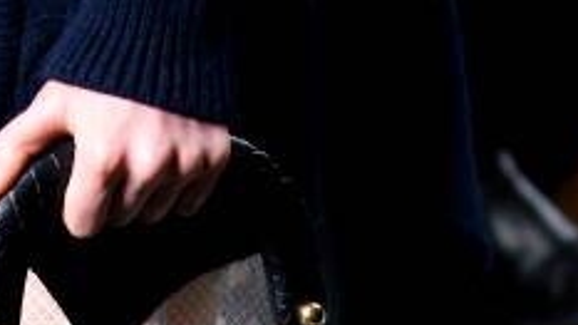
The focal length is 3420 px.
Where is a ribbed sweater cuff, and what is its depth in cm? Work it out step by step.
Location: (147, 45)
Opposite edges: (70, 21), (234, 75)
Span in the image = √((234 - 70)² + (75 - 21)²) = 173 px
Real span ≈ 8.2 cm
Distance = focal length × real span / span in the image = 3420 × 8.2 / 173 = 162.1 cm
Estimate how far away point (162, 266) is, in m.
1.726
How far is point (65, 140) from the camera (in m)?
1.642
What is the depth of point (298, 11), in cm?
173.6
